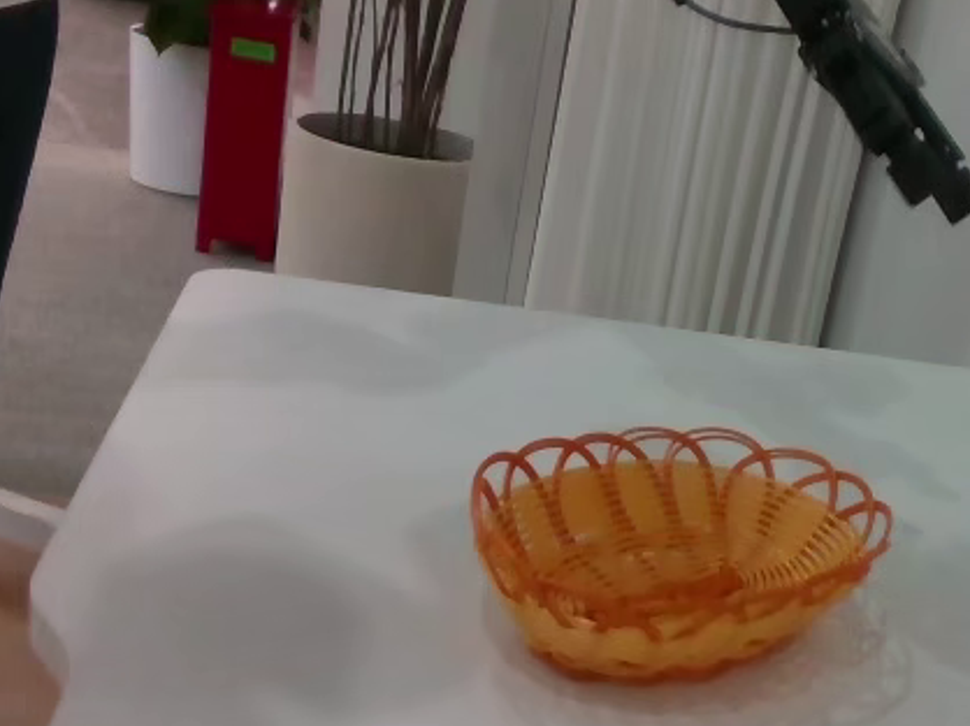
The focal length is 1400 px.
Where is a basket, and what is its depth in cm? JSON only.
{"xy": [650, 553], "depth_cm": 57.3}
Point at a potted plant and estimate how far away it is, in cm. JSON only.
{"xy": [372, 172], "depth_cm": 248.3}
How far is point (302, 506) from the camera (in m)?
0.573
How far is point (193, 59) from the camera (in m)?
3.552
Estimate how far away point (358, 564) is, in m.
0.537
